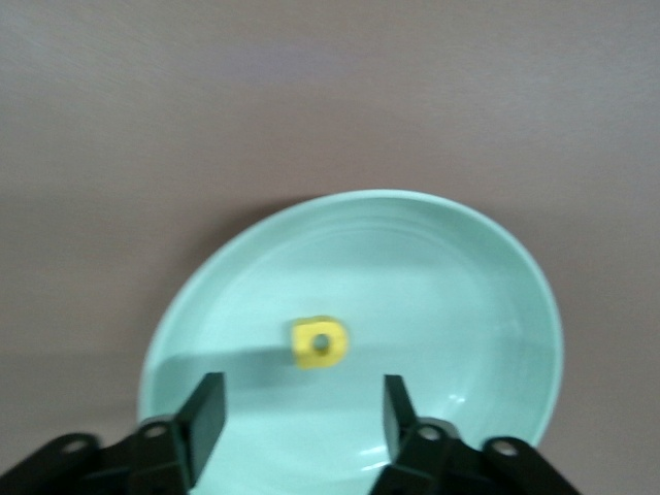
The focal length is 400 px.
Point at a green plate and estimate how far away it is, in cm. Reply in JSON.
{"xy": [440, 301], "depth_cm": 20.2}
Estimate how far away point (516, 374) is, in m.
0.21
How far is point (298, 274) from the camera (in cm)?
18.5
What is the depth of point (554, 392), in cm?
20.4
